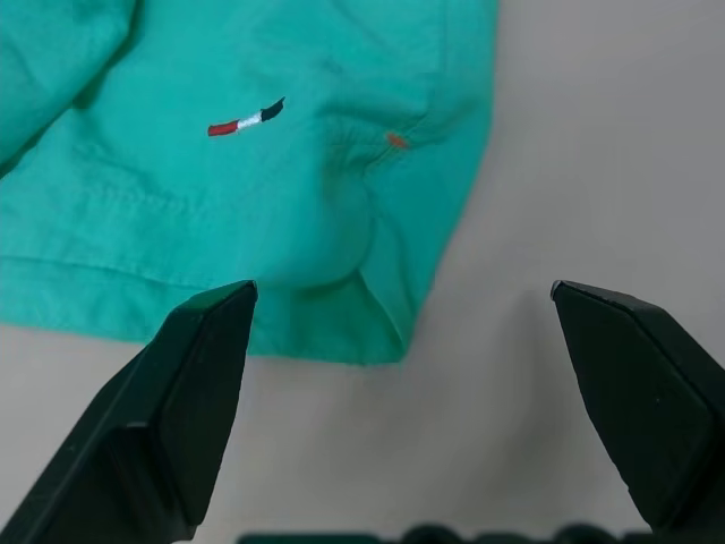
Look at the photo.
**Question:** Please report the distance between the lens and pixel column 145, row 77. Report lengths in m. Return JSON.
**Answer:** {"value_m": 0.145}

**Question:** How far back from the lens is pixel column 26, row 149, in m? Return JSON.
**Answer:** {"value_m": 0.142}

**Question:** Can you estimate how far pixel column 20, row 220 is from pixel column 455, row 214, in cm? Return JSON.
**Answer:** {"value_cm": 12.8}

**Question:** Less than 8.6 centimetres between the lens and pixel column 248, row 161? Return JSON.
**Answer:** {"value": false}

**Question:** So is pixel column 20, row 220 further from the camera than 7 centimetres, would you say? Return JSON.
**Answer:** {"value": true}

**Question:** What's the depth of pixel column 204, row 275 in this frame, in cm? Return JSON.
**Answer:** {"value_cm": 12.3}

